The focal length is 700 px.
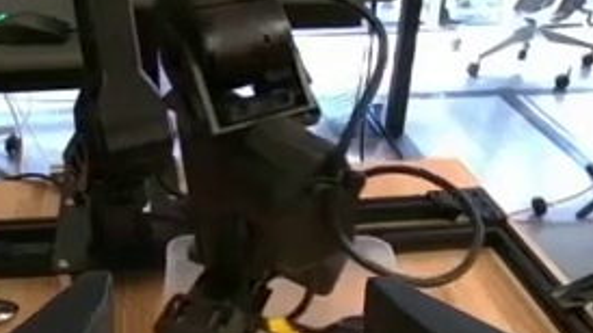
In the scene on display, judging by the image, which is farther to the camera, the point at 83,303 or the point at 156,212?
the point at 156,212

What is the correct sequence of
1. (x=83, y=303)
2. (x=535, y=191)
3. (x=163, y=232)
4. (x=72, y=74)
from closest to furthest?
(x=83, y=303) < (x=163, y=232) < (x=72, y=74) < (x=535, y=191)

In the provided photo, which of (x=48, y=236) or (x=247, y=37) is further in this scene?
(x=48, y=236)

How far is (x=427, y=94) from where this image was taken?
330.2cm

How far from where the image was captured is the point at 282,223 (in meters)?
0.388

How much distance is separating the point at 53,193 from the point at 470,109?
2.643 m

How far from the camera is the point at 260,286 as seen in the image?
49.3 centimetres

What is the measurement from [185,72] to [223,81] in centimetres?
2.3

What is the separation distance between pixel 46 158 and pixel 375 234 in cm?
192.4

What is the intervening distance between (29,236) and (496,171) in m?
2.245

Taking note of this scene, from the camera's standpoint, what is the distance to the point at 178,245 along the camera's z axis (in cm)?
61.9

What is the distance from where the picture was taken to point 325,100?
307.8 cm

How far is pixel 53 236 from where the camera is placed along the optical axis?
66.2cm

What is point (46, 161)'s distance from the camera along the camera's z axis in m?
2.365

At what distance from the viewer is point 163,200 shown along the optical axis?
0.659 m

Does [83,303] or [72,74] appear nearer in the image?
[83,303]

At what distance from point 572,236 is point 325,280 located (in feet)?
6.739

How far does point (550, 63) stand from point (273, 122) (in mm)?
3494

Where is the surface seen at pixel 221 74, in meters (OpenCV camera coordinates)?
(-0.044, -0.053, 0.406)

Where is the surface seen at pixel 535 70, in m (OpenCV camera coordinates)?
(1.129, -0.462, 3.592)

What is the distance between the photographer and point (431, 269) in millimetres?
688

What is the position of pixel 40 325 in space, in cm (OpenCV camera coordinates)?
(-3.0, 1.9, 7.9)

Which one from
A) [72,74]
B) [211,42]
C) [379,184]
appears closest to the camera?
[211,42]
